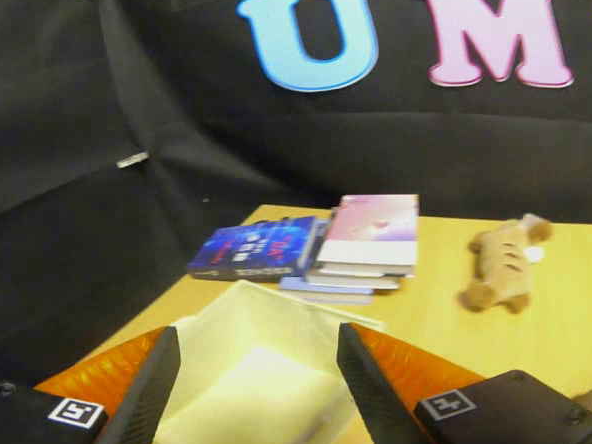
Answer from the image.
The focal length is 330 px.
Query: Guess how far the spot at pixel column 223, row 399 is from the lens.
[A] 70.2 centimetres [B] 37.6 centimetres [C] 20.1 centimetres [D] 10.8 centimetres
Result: [B] 37.6 centimetres
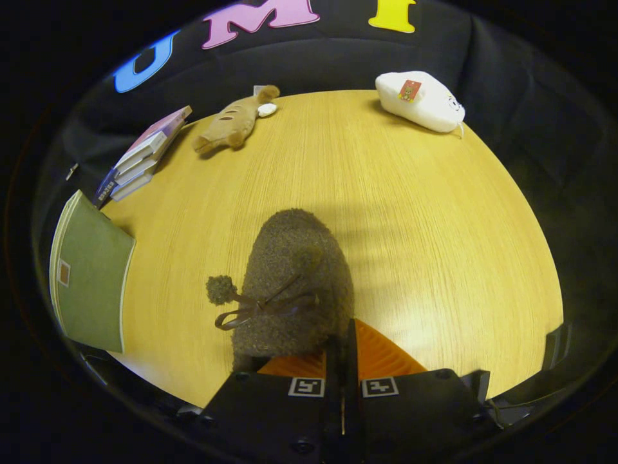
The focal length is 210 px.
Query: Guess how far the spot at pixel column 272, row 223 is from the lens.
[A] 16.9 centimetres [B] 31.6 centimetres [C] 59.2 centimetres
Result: [A] 16.9 centimetres
